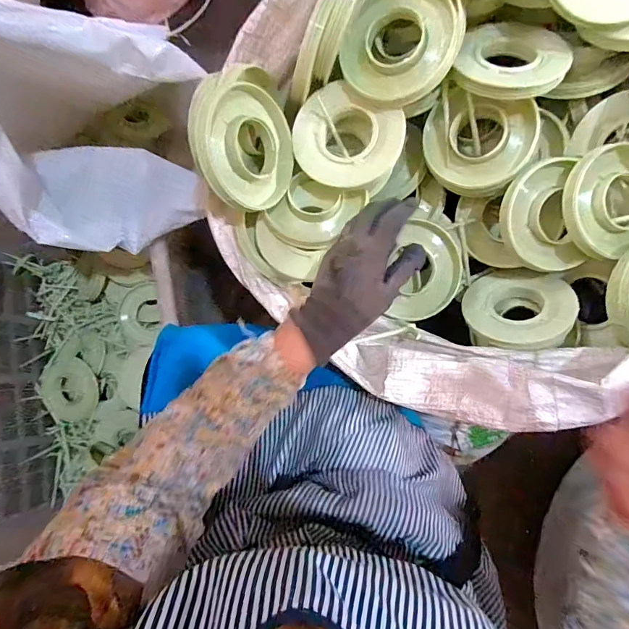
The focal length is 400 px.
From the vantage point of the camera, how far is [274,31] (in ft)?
1.512

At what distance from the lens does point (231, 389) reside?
0.352 metres

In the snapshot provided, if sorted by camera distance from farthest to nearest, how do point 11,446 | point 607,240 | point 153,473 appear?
point 11,446 → point 607,240 → point 153,473

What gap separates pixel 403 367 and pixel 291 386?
150 mm

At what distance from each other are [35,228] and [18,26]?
0.854 feet

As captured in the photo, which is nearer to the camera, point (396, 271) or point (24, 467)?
point (396, 271)

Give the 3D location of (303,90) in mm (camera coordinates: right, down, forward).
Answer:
(-11, -259, 457)

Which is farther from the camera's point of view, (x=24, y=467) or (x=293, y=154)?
(x=24, y=467)

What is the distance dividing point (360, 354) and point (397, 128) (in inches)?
10.46

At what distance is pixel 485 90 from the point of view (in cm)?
44.3

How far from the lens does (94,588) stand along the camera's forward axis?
0.242 m

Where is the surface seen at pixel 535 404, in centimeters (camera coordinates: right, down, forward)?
(23.6, 9.5, 42.1)

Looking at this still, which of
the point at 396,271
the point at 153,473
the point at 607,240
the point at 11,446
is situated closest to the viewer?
the point at 153,473

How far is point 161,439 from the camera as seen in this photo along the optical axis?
340 mm

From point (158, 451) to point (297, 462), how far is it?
199 mm

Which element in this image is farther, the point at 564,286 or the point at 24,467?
the point at 24,467

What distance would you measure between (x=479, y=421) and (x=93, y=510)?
0.360 m

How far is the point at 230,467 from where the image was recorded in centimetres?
36.7

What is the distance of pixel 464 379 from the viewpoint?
0.446 metres

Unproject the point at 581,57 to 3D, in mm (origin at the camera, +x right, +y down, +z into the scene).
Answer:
(314, -302, 447)

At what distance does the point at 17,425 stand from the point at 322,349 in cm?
75.5

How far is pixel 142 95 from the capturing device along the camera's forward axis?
0.934 metres

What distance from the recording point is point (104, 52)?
497 mm
